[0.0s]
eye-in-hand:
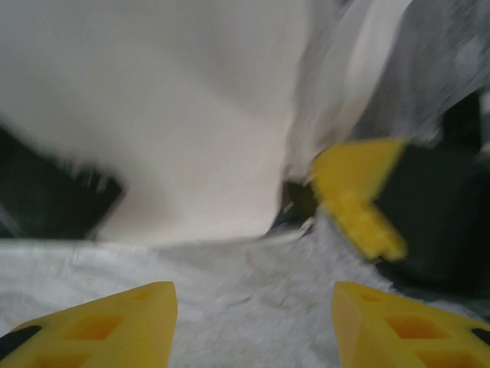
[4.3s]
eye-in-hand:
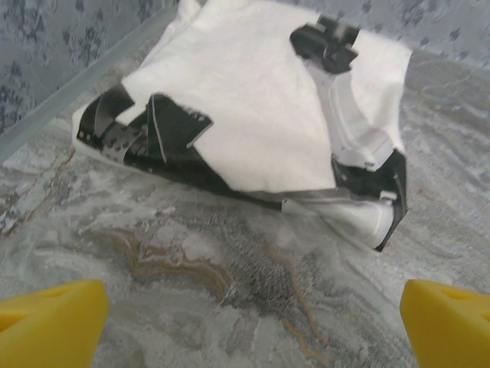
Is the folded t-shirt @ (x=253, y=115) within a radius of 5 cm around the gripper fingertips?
No
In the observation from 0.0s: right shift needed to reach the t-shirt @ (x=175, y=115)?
No
